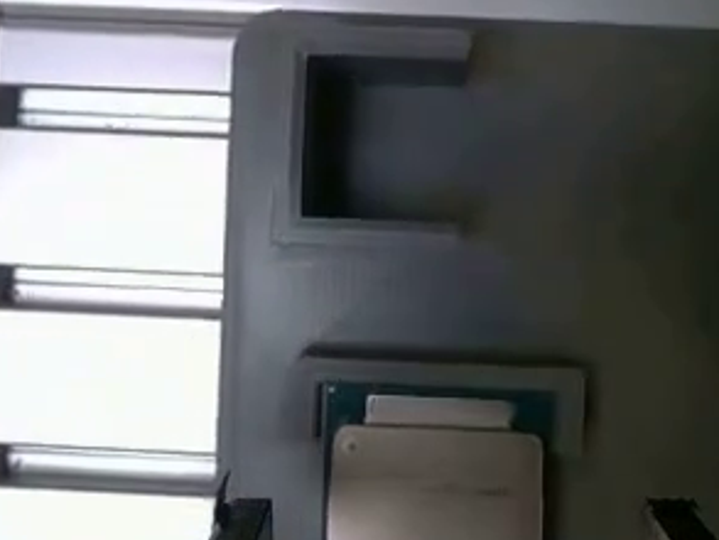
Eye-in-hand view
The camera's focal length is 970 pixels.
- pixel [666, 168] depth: 8 in
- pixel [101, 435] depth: 9 in
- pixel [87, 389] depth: 9 in
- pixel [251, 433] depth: 8 in
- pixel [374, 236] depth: 7 in
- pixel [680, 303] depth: 8 in
